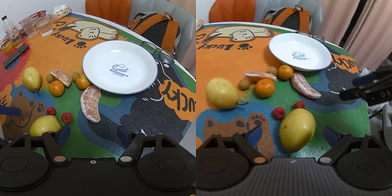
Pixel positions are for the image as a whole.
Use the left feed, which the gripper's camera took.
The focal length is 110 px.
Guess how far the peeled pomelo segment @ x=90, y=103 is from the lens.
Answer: That's 258mm.
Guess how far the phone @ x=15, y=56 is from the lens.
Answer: That's 419mm.
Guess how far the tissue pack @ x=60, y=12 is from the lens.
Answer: That's 572mm.
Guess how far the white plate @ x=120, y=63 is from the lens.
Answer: That's 326mm.
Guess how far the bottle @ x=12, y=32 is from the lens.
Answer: That's 391mm.
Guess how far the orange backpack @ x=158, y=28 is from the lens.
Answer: That's 502mm.
